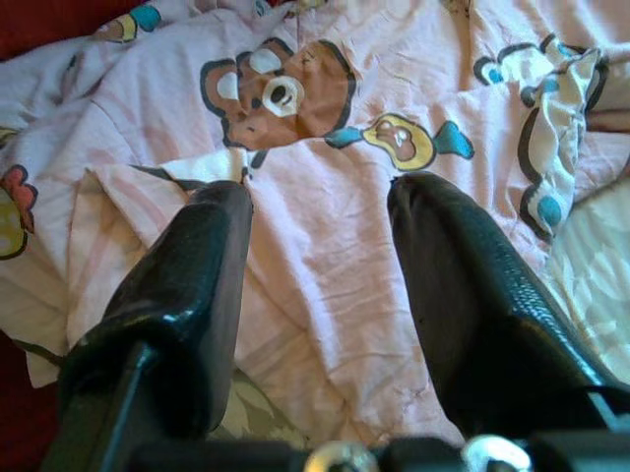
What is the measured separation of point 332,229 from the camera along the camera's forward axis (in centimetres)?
29.6

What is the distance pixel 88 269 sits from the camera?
285mm

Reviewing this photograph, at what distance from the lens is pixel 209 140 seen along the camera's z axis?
0.38 meters

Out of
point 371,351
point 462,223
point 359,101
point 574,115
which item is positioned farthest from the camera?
point 359,101

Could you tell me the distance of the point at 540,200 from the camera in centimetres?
32.8

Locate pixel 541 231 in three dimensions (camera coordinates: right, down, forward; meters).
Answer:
(0.191, 0.000, 0.326)

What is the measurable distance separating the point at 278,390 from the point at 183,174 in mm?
180

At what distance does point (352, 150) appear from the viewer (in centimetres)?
33.4

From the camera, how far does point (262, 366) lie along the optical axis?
28.0 cm

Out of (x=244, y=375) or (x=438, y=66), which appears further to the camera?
(x=438, y=66)

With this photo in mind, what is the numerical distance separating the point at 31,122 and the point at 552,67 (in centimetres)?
54.6

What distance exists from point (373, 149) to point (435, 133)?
7.1cm

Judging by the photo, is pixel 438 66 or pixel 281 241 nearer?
pixel 281 241

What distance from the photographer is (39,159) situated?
306 mm

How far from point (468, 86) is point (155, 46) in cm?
33.6

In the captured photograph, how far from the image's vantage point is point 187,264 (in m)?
0.06

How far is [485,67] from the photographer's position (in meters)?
0.44

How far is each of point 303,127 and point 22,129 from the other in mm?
256

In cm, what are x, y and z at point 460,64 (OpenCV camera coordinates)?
(16.9, -19.4, 45.0)

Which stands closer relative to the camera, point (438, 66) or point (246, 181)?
point (246, 181)

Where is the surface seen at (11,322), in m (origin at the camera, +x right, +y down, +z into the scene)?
(-0.245, 0.073, 0.314)

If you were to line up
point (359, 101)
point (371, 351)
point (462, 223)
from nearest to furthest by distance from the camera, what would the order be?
point (462, 223) < point (371, 351) < point (359, 101)

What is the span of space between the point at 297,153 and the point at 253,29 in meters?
0.27
